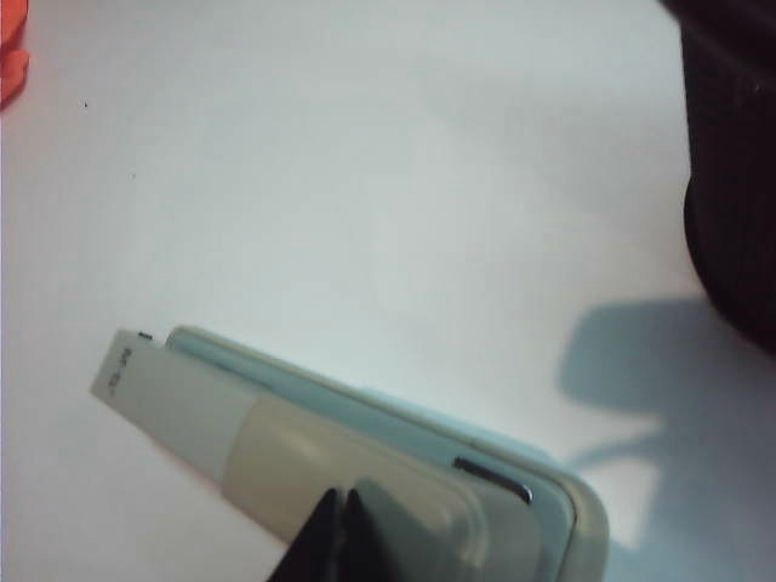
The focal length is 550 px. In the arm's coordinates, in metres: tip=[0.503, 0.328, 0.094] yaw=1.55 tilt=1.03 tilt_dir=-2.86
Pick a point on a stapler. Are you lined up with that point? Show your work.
Stapler: at (365, 461)
Where the gripper would land if it went straight down: (365, 505)
Error right in the image ≈ -0.001 m
Error up in the image ≈ 0.008 m
Image right, in the arm's axes = (cos(yaw), sin(yaw)) = (cos(1.55), sin(1.55)) = (0.021, 1.000)
Image up, in the arm's axes = (-sin(yaw), cos(yaw)) = (-1.000, 0.021)
Move = error right × image right + error up × image up = -0.001 × (0.021, 1.000) + 0.008 × (-1.000, 0.021) = (-0.008, -0.001) m
New position = tip + move = (0.503, 0.328) + (-0.008, -0.001) = (0.495, 0.327) m
Distance to move = √((-0.008)² + (-0.001)²) = 0.008 m
Lined up (within 0.02 m)? 0.008 < 0.02, so yes
